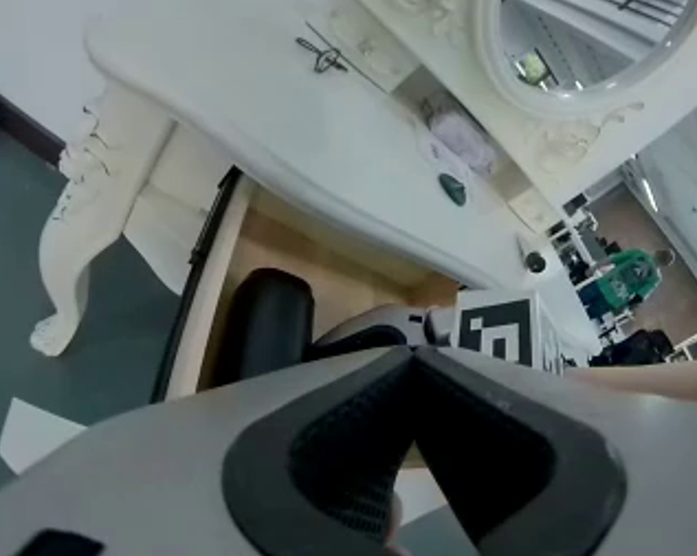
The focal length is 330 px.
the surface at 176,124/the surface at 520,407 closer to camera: the surface at 520,407
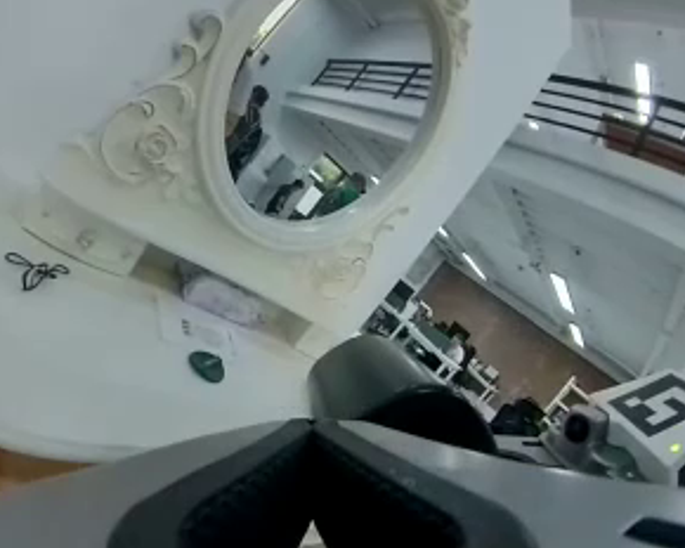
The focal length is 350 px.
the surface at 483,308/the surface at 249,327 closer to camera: the surface at 249,327
